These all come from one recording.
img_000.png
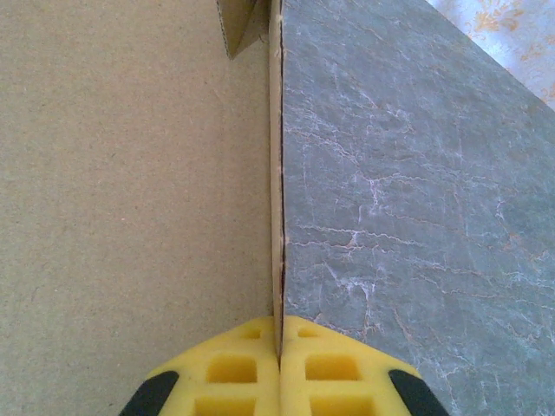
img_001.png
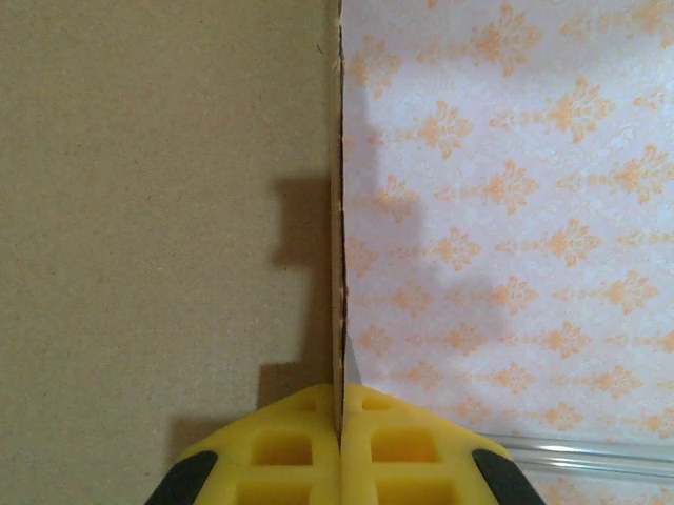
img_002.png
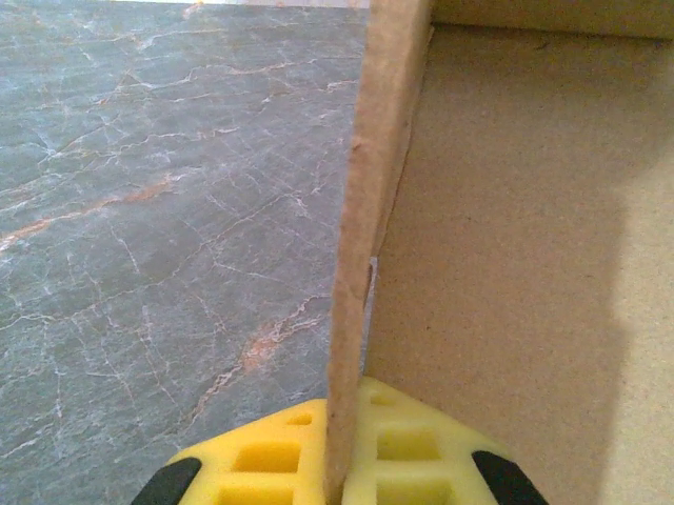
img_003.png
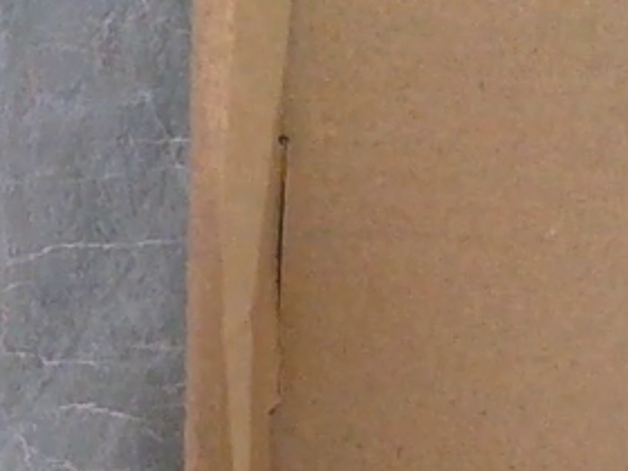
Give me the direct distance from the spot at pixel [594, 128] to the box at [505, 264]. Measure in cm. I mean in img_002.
4.7cm.
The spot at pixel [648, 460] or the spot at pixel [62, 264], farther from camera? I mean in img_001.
The spot at pixel [648, 460].
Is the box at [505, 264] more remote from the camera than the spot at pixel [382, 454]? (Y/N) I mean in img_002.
Y.
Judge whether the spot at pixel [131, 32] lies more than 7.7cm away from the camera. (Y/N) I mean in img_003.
Y.
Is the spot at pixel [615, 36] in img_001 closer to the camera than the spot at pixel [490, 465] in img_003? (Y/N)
N.
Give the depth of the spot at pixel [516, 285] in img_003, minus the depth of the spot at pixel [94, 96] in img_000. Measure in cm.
-3.1cm.
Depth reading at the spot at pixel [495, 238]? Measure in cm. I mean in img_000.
27.5cm.
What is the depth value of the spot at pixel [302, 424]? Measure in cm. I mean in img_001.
7.3cm.
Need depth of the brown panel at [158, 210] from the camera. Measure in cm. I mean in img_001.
11.2cm.
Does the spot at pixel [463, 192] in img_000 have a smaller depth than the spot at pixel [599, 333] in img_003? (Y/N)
N.
